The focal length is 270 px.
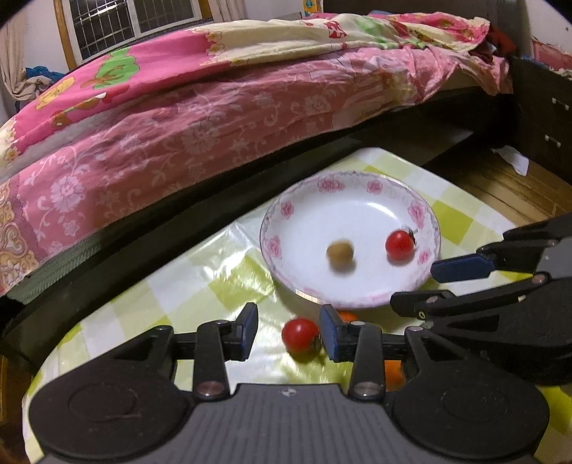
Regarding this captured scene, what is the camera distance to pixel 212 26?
299 millimetres

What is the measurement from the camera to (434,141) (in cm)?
54.5

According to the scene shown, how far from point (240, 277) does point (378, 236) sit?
0.509ft

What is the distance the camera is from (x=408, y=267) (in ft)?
0.792

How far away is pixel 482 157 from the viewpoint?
0.871 m

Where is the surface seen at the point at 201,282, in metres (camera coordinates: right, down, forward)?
(-0.095, 0.038, 0.277)

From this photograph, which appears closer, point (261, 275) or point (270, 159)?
point (261, 275)

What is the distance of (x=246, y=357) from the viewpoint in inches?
4.32

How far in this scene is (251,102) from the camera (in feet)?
0.924

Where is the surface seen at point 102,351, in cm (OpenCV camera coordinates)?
(-20.5, 11.6, 22.5)

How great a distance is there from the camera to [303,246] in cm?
28.4

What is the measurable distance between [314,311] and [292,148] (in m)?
0.217

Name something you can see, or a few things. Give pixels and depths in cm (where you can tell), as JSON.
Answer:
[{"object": "blurred brownish round fruit", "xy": [340, 252], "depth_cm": 25.5}, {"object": "floral plate", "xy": [274, 246], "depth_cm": 27.0}, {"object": "green-checked desk", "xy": [200, 286], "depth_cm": 27.4}, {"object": "loose cherry tomato", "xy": [299, 334], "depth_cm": 20.3}, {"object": "stemmed cherry tomato", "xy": [400, 245], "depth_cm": 24.1}, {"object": "orange fruit", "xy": [348, 315]}]

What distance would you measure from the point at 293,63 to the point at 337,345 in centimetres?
36.4

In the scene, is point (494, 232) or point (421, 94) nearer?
point (494, 232)

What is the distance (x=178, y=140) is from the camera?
0.256 m

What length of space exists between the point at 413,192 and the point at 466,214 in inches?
3.48

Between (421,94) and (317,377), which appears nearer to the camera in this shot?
(317,377)
